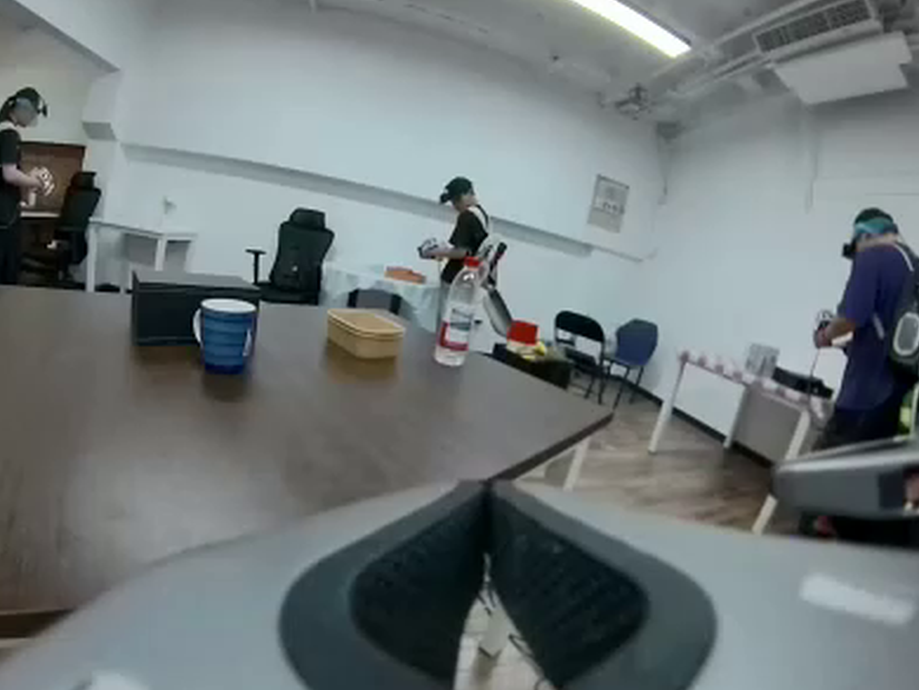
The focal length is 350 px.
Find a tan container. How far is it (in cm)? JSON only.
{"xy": [371, 335], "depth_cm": 68.2}
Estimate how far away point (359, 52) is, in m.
3.09
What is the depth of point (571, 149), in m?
3.89
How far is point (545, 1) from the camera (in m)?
2.67
